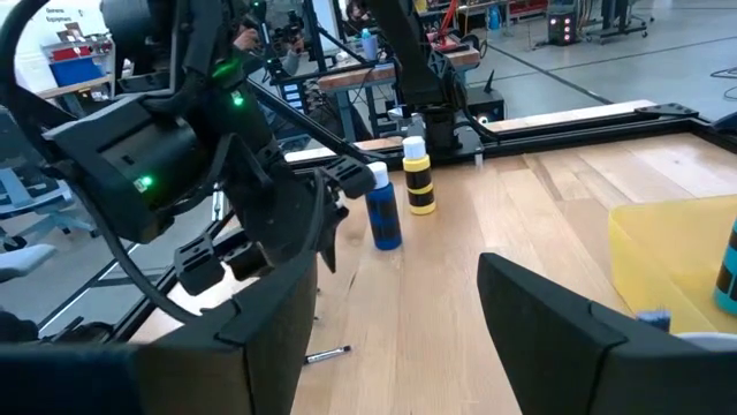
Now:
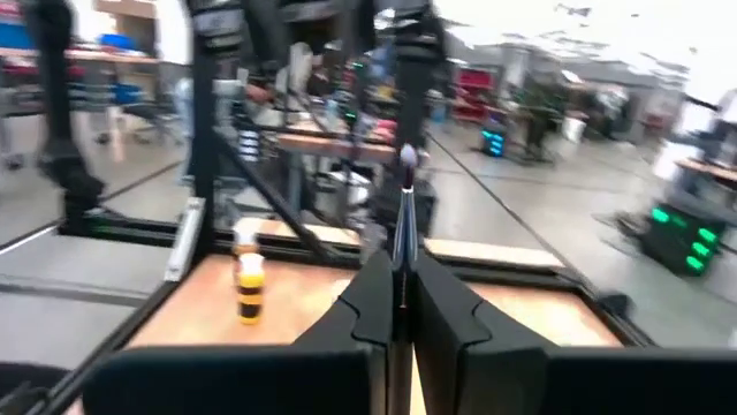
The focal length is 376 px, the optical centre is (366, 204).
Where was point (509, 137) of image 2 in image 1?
[582, 16]
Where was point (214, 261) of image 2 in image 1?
hidden
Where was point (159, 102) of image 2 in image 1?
hidden
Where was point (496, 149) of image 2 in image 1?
[568, 35]
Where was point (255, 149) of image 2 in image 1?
[299, 101]
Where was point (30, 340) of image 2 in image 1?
hidden
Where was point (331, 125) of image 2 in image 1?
[370, 55]
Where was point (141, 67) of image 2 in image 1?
hidden
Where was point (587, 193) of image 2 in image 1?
[698, 49]
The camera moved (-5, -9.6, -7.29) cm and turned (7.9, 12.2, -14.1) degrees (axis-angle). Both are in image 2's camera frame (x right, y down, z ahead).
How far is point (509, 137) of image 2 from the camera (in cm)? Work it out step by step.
Match in image 1: (582, 16)
Lens distortion: small
Corrected for the turn = (582, 16) rotated by (-7.9, -12.2, 14.1) degrees = (506, 131)
Parallax in y = 131 − 137 = -6 px, too small to triangulate
Estimated depth ≈ 558.2 cm
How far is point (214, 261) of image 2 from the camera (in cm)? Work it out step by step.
Match in image 1: hidden, so can't triangulate
Estimated depth ≈ 68.6 cm
